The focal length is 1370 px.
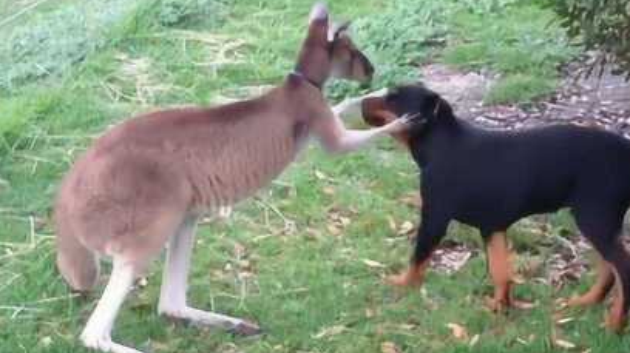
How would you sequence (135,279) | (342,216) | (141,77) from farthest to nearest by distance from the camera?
(141,77) → (342,216) → (135,279)

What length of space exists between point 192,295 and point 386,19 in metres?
3.59

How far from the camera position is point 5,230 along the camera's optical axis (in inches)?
208

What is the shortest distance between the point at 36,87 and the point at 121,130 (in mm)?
2783

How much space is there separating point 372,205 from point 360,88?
130cm

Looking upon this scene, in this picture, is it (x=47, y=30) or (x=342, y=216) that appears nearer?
(x=342, y=216)

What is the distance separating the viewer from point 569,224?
5.35 m

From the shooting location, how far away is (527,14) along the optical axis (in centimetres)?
845

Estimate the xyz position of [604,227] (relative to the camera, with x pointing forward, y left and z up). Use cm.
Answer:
(432, -91, -16)

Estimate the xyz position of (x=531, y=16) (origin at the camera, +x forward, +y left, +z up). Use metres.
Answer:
(8.41, -1.33, 0.98)

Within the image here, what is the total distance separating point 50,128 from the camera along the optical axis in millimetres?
6326

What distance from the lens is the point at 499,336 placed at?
4462 mm

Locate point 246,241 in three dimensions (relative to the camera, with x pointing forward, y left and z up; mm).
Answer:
(5272, 264, -249)

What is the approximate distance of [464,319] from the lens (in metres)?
4.58

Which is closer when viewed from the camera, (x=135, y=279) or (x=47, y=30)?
(x=135, y=279)

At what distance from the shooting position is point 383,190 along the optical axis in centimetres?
577

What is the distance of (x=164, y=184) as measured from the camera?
4.25m

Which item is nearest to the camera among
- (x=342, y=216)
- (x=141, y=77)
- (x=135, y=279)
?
(x=135, y=279)

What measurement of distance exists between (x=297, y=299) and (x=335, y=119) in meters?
0.64

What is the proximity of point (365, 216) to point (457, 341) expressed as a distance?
44.9 inches

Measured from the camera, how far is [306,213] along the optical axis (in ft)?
18.1

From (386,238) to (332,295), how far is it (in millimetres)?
576

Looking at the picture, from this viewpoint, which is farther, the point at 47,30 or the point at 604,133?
the point at 47,30
